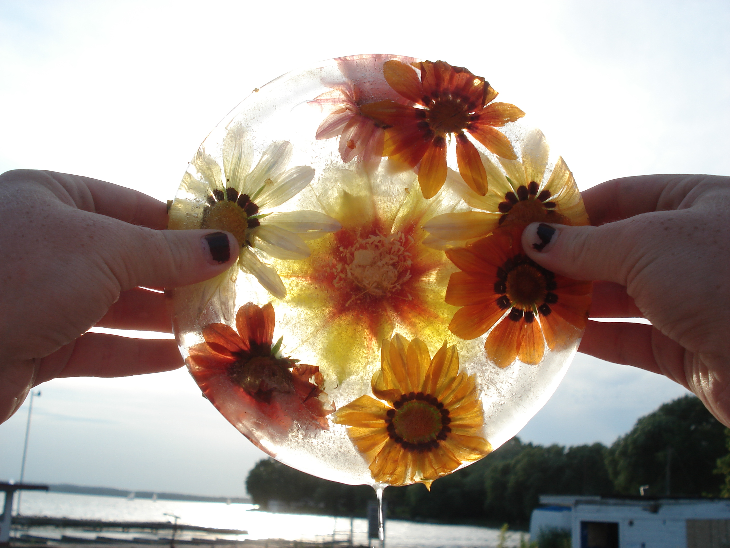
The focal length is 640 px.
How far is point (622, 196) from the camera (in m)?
0.34
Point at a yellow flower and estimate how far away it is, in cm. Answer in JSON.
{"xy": [369, 272], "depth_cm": 25.7}
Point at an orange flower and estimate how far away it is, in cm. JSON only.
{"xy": [442, 119], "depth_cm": 27.1}
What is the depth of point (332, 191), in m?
0.26
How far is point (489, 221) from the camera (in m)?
0.27
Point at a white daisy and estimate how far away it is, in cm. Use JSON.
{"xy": [252, 204], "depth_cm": 26.8}
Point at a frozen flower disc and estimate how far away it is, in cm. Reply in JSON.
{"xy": [377, 271], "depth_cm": 25.7}
